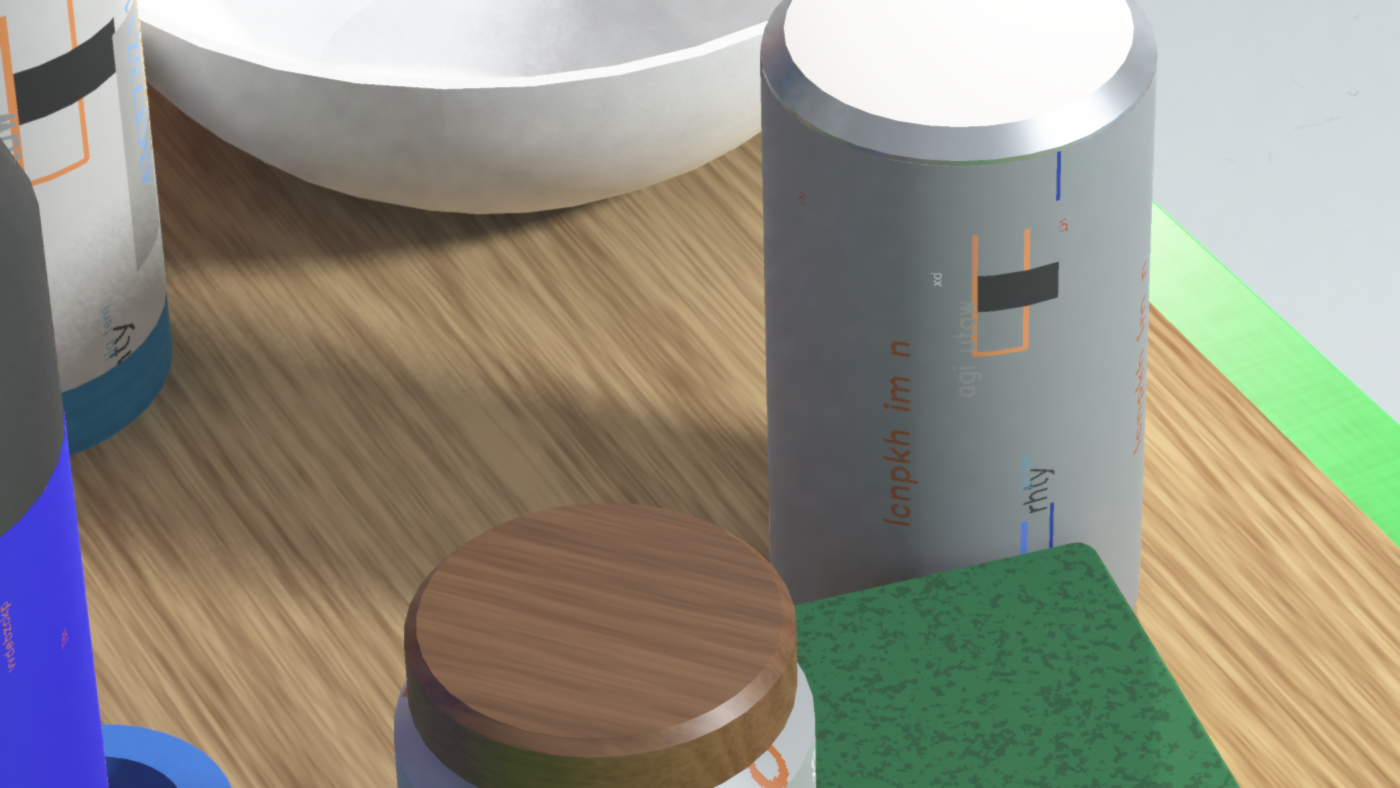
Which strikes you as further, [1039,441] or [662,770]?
[1039,441]

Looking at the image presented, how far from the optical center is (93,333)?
1.010 m

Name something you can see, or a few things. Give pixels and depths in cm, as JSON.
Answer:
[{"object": "can", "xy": [954, 284], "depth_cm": 90.0}]

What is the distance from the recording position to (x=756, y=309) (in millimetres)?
1053

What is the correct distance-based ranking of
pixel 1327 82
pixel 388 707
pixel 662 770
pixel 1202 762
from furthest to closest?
pixel 1327 82, pixel 388 707, pixel 1202 762, pixel 662 770

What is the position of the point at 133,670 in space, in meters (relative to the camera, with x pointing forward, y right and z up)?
(0.972, -0.101, -0.049)

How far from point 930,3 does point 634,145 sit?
124 millimetres

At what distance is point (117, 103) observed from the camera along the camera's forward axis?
3.251 feet

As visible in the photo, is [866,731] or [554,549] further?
[866,731]

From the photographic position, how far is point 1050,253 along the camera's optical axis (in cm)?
90.1

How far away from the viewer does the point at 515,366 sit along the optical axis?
104.0 centimetres

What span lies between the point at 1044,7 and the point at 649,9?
8.93 inches

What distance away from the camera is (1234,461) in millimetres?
1012

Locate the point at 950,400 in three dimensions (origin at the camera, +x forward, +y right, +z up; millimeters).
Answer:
(915, 42, -1)

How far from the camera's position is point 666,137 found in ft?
3.374

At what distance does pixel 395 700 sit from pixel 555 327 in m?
0.112

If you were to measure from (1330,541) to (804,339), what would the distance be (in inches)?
4.89

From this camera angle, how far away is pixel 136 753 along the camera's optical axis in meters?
0.925
